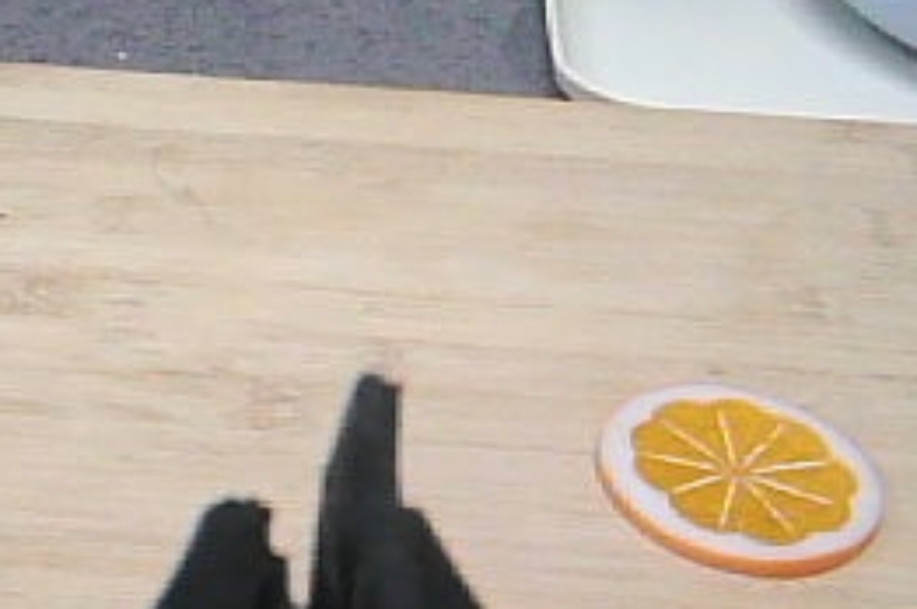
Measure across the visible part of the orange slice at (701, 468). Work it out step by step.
True size: about 5.8 cm
Edge pixels: (602, 435), (878, 527)
Size in the image = sqrt((878 - 602)^2 + (527 - 435)^2) = 291 px
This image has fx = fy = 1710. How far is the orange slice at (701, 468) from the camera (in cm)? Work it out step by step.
Distance from the camera = focal length * true size / size in the image = 1710 * 5.8 / 291 = 34.1 cm
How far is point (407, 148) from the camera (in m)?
0.477
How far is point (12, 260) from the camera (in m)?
0.420
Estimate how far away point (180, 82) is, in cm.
50.5
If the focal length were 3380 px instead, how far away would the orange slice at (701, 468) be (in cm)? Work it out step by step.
Distance from the camera = focal length * true size / size in the image = 3380 * 5.8 / 291 = 67.4 cm
